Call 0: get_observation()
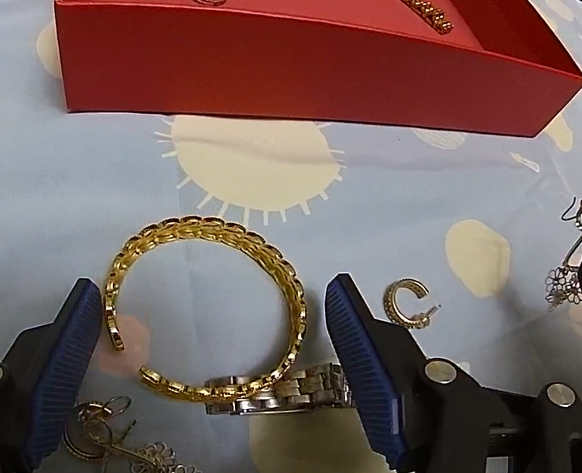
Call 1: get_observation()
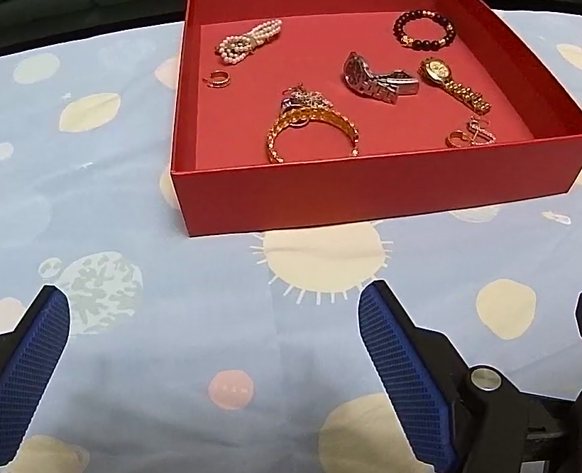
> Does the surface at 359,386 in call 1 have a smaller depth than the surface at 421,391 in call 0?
Nope.
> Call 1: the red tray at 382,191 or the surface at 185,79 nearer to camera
The red tray at 382,191.
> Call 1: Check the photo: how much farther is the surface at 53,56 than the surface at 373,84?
~5.6 cm.
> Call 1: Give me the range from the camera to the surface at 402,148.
~26.8 cm.
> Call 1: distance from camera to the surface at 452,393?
~7.9 cm.
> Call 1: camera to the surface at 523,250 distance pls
~22.3 cm.
